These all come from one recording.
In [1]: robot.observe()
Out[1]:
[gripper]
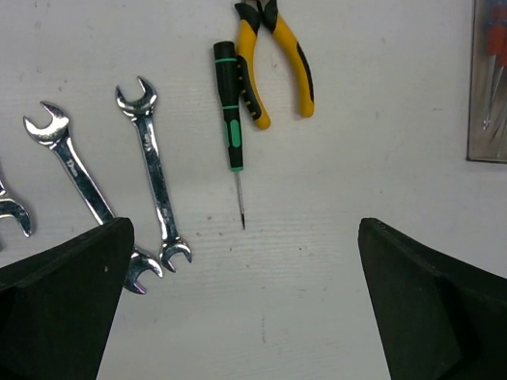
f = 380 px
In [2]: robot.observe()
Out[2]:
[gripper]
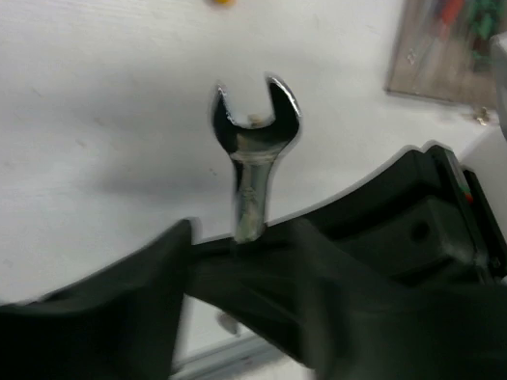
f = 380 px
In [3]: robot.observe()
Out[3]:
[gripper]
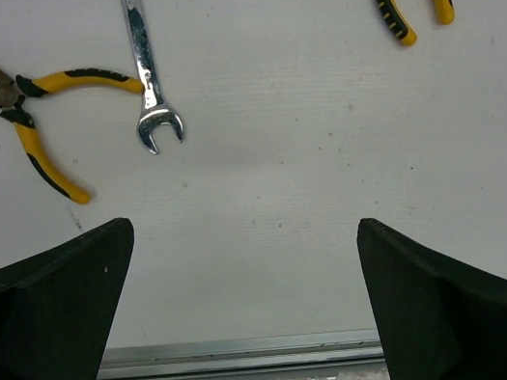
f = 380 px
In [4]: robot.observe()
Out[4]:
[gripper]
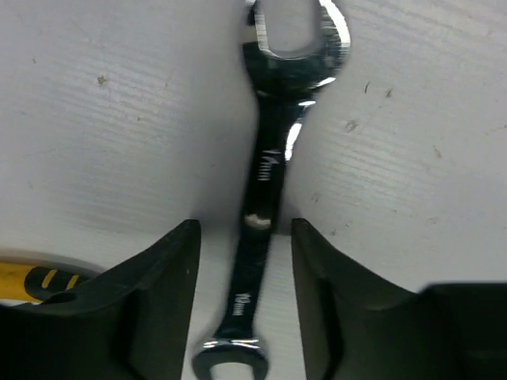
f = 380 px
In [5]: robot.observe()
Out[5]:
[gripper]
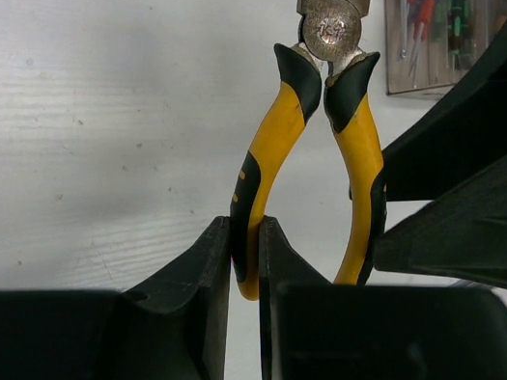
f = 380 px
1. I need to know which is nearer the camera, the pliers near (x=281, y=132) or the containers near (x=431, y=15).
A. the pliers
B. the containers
A.
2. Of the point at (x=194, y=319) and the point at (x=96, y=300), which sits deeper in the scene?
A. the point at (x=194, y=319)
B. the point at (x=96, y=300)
A.
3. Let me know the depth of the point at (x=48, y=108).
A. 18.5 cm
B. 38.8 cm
A.
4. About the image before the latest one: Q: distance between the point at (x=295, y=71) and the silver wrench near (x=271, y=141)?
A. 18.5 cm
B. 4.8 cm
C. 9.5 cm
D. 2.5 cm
D.
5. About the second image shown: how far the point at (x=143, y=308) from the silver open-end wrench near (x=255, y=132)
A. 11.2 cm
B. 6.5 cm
B.
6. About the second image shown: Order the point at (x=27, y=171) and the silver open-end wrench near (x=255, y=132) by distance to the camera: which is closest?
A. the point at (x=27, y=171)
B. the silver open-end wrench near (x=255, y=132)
B.
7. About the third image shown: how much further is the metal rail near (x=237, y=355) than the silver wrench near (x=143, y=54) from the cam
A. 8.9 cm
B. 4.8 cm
B.
